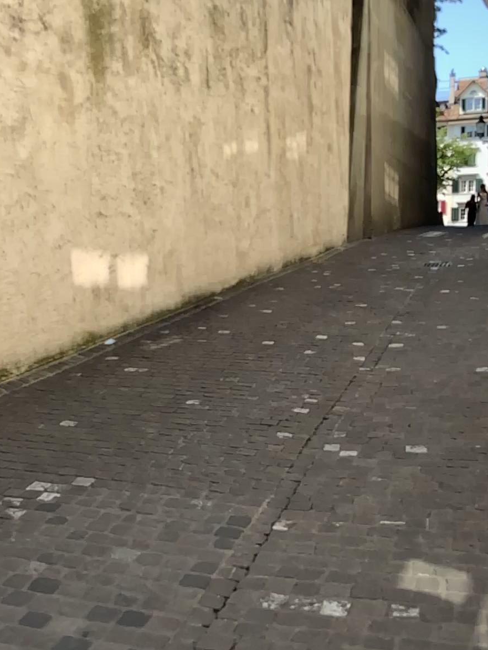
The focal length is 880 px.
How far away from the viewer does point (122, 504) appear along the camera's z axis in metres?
3.96

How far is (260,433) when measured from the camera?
5.01 metres

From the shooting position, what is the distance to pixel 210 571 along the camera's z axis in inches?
131

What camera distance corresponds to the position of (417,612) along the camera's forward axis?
295 centimetres

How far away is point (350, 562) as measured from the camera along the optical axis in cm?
336

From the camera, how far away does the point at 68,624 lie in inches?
115

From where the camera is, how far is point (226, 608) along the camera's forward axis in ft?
10.0

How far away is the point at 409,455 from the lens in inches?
181

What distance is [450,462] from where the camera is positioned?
4414mm
